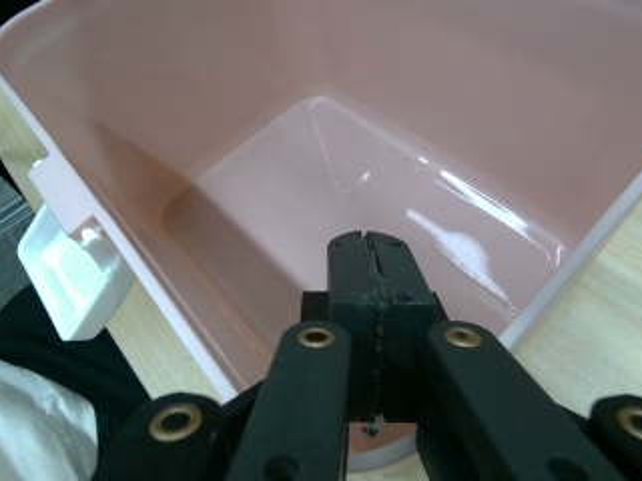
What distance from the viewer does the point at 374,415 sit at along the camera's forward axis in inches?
3.19

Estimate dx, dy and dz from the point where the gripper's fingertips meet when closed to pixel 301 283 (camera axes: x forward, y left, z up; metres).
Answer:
(0.121, 0.020, -0.017)

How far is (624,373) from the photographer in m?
0.18

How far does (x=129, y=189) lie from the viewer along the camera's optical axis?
250 millimetres

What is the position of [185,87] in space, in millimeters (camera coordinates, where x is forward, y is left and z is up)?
(242, 75, 85)

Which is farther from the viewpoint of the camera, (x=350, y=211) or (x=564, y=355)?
(x=350, y=211)

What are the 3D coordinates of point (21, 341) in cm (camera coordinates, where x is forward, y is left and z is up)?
(30.3, 20.8, -7.0)

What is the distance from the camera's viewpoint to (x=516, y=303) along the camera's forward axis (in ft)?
0.67

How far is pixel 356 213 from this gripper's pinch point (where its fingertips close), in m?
0.14

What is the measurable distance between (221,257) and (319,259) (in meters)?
0.06

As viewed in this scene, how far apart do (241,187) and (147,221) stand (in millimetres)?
61

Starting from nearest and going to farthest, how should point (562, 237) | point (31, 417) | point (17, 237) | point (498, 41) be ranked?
point (498, 41) < point (562, 237) < point (31, 417) < point (17, 237)

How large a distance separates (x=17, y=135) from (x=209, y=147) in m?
0.19

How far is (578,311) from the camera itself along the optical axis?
200mm

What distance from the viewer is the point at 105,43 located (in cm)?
20.1

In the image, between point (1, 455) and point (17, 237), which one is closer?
point (1, 455)

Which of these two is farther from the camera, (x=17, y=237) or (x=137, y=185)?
(x=17, y=237)

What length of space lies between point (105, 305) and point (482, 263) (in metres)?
0.17

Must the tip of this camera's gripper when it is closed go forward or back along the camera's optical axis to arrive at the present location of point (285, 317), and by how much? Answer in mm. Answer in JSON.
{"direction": "forward", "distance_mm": 113}

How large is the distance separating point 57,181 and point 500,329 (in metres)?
0.18

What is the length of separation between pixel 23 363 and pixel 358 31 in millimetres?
300

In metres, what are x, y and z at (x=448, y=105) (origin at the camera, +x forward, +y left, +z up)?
(0.218, -0.064, 0.068)

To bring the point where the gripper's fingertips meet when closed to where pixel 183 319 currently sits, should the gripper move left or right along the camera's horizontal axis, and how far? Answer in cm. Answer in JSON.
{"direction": "left", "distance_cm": 3.4}

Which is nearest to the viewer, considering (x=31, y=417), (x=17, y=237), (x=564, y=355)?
(x=564, y=355)

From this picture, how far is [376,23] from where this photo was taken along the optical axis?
0.22m

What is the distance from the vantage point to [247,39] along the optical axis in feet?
0.81

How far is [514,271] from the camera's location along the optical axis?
0.702ft
